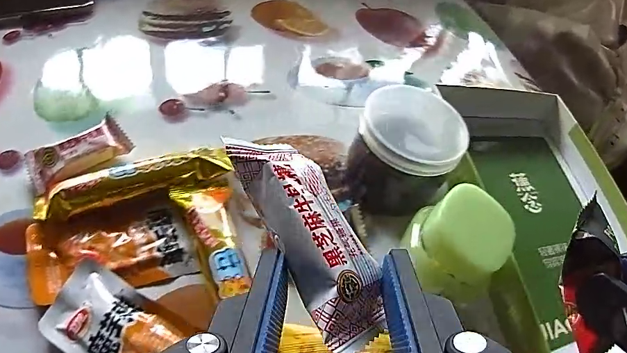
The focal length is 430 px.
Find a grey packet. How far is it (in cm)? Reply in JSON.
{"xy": [316, 235], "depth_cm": 11.6}
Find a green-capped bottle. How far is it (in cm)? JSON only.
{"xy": [462, 235], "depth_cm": 20.5}
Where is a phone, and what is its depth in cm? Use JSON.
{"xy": [32, 4], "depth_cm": 34.0}
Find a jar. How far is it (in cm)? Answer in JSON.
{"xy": [406, 153], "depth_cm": 24.1}
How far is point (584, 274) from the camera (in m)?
0.128
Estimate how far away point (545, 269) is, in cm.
27.6
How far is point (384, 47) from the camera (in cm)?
42.1
